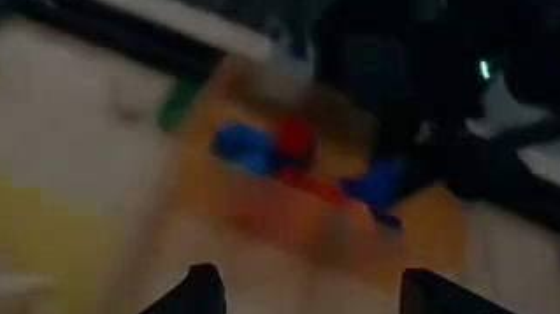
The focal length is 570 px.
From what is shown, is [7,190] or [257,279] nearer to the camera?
[7,190]

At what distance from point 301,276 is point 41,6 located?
426 millimetres

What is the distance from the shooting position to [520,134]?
1.990ft

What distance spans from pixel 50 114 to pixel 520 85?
0.397 metres

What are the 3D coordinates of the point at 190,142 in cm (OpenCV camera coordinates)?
(-7.1, -1.1, 45.0)

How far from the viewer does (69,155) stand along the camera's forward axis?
0.488 metres

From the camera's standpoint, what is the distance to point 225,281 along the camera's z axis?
0.433 meters

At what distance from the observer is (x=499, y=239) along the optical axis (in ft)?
1.952

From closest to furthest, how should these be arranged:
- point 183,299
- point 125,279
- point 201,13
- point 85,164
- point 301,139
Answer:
point 183,299
point 125,279
point 85,164
point 301,139
point 201,13

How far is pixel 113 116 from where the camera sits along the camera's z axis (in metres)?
0.547

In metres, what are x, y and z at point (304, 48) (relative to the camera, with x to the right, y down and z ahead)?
(0.030, -0.135, 0.726)

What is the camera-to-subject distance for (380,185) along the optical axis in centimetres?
49.6

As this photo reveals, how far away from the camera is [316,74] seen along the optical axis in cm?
61.6

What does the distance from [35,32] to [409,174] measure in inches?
17.05

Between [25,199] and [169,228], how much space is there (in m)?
0.129

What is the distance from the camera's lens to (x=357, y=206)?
516 millimetres

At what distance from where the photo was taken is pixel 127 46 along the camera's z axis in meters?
0.640

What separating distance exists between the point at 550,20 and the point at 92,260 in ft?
0.977

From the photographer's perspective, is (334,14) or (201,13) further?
(201,13)

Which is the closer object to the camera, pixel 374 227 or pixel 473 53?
pixel 473 53

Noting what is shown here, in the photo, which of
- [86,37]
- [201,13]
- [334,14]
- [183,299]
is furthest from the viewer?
[201,13]

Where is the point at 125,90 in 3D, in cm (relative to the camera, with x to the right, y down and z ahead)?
(-15.9, -6.8, 58.8)
